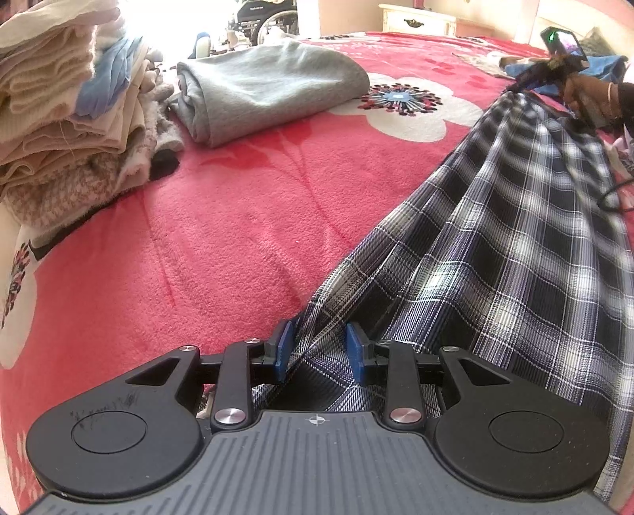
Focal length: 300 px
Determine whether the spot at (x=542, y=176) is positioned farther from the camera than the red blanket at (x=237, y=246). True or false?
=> true
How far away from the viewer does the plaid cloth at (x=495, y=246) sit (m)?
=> 0.180 meters
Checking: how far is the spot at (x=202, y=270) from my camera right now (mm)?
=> 186 millimeters
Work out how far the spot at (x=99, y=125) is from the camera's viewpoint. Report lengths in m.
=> 0.180 meters
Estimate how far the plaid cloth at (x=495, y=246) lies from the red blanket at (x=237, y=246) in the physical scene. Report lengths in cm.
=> 17.9 centimeters
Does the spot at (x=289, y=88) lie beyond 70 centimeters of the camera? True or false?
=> false
